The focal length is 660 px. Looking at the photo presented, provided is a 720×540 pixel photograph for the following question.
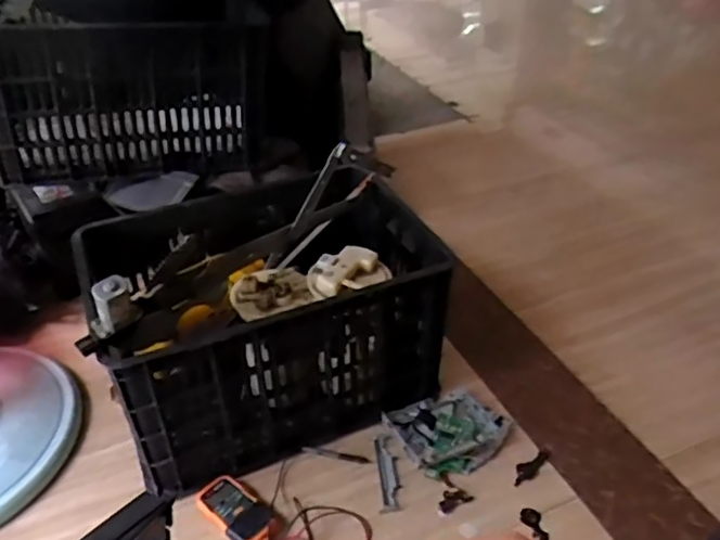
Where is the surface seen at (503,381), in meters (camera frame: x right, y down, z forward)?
(0.251, 0.194, 1.145)

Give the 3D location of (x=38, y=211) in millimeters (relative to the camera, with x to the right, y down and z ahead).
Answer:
(-603, -109, 1232)

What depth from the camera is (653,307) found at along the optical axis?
148.5 cm

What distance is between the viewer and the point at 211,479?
96.8 centimetres

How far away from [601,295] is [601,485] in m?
0.593

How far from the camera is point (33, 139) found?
109.8cm

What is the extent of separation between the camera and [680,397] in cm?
122.6

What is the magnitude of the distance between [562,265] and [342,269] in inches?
33.24

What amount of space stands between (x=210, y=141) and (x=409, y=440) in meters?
0.637

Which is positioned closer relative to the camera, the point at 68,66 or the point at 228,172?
the point at 68,66

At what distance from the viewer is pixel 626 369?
1250 mm

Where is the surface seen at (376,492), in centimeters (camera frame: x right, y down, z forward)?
(2.5, 32.8, 96.8)

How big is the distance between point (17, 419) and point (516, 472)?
0.768 m

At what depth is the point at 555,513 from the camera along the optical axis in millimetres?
961

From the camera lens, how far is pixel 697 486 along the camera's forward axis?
1020 millimetres

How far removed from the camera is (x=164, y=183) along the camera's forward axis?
116.6cm

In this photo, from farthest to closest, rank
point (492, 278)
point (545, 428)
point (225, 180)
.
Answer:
1. point (492, 278)
2. point (225, 180)
3. point (545, 428)

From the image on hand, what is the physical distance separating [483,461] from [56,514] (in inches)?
24.77

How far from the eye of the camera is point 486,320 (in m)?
1.254

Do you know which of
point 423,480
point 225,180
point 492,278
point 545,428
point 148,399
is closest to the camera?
point 148,399

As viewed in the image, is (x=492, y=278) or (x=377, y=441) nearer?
(x=377, y=441)

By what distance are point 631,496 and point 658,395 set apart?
0.994 ft

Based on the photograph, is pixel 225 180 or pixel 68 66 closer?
pixel 68 66
